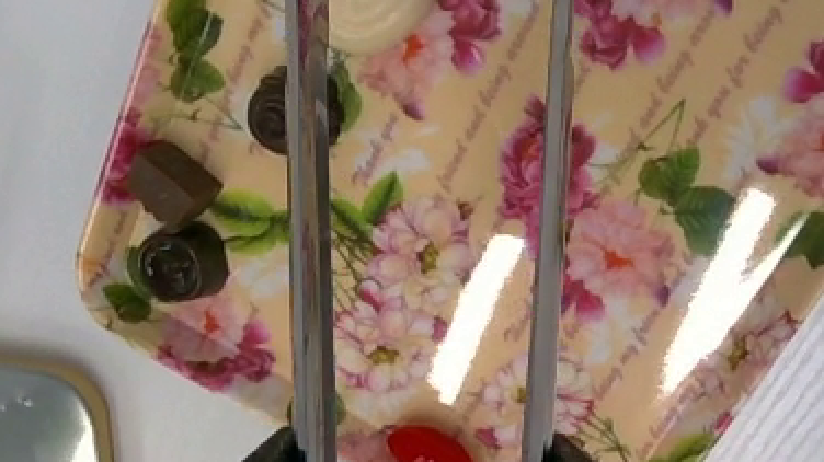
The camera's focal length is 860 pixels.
To centre the brown square near column 172, row 182 in the photo, should the camera be panned right or left? left
If a waterline drawn on the image rose steadily from its bottom edge, which of the red sweet near column 435, row 460 or the brown square near column 172, row 182 would it reach first? the red sweet
